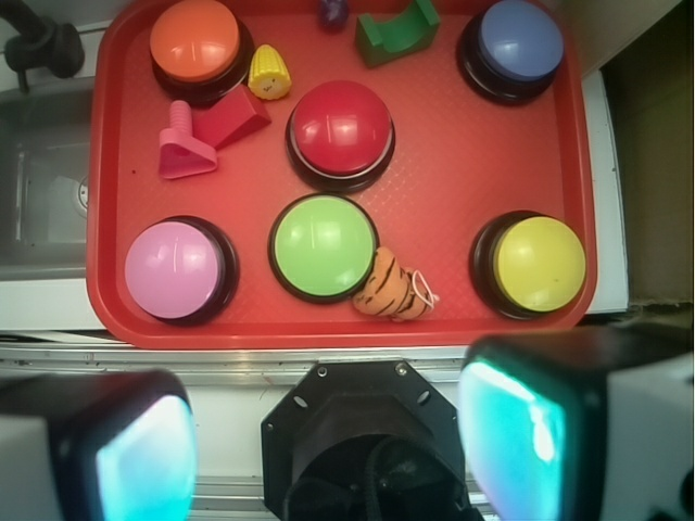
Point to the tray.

column 434, row 185

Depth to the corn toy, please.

roughly 26.3 cm

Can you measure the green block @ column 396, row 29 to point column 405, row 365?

roughly 26.9 cm

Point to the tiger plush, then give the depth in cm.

column 388, row 287, 25.1 cm

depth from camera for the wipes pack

I can't spot any wipes pack.

